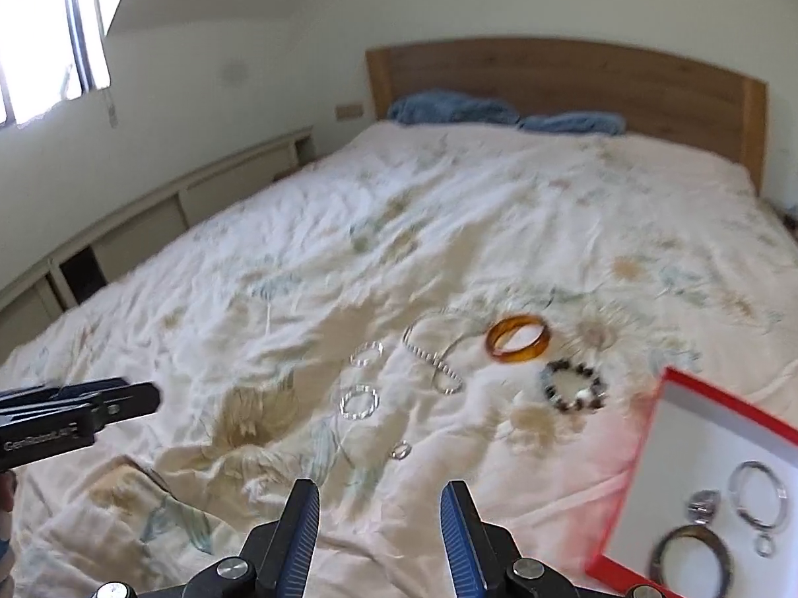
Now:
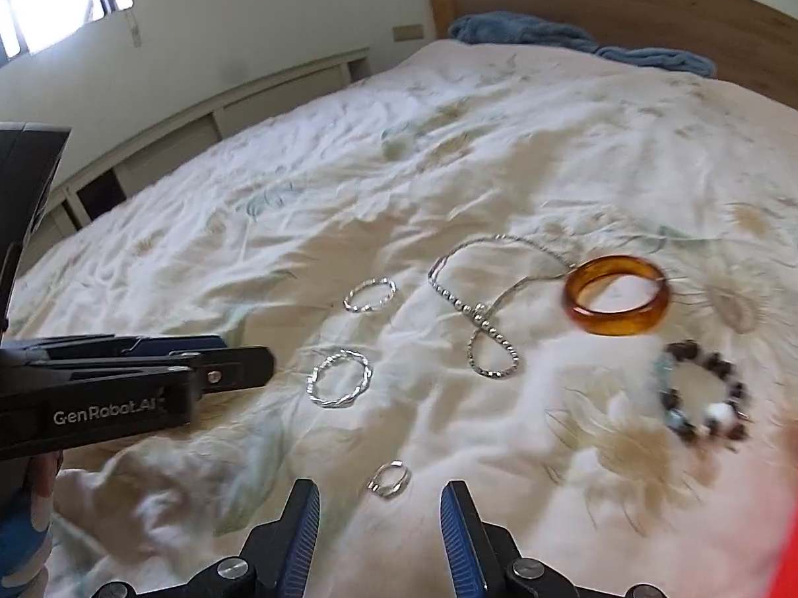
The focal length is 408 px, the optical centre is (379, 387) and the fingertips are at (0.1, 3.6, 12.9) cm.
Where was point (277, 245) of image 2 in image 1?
[296, 322]
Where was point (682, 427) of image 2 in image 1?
[559, 405]
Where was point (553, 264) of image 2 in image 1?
[478, 325]
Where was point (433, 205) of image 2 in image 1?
[399, 292]
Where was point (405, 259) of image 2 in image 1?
[385, 329]
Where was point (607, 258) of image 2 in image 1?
[512, 318]
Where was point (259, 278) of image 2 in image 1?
[296, 346]
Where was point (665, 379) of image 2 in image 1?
[547, 381]
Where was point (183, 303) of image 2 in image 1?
[238, 363]
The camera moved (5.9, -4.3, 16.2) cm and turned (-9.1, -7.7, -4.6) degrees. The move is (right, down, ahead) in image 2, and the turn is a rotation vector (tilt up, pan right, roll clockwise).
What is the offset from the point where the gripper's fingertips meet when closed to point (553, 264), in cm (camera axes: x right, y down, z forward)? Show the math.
Match in image 1: (478, 325)
Lens distortion: too large to triangulate
Estimated depth: about 26.7 cm
Right of the camera: about 12.6 cm
Down from the camera: about -8.9 cm
Offset = (right, down, depth) - fingertips = (12.6, -8.9, 26.7) - (0.1, 3.6, 12.9) = (12.5, -12.5, 13.8) cm
Between the fingers? no
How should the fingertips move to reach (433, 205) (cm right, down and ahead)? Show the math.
Match in image 1: (399, 292)
Lens distortion: too large to triangulate
Estimated depth: about 31.1 cm
Right of the camera: about 4.4 cm
Down from the camera: about -15.0 cm
Offset = (right, down, depth) - fingertips = (4.4, -15.0, 31.1) - (0.1, 3.6, 12.9) = (4.3, -18.6, 18.2) cm
Between the fingers? no
